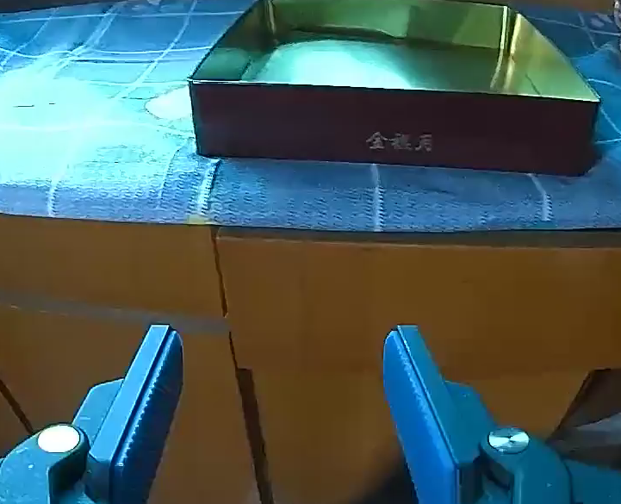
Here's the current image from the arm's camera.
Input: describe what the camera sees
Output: An open box with a shiny gold inside sits on a blue cloth with pale lines, above brown wooden panels, with two blue gripper fingers in the foreground.
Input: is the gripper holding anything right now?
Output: No, it's empty.
Input: Along the viewing direction, how far away is the tin box at (x=394, y=129)? In millimetres, please.
Output: 319mm
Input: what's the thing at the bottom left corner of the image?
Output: It's one of the gripper's blue fingers.
